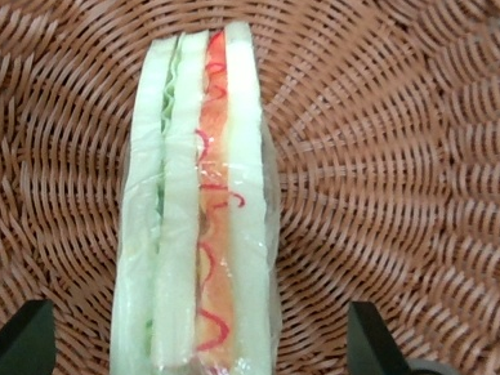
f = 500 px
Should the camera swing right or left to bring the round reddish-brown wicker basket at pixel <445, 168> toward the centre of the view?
right
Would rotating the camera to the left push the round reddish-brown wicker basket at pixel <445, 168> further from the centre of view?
yes
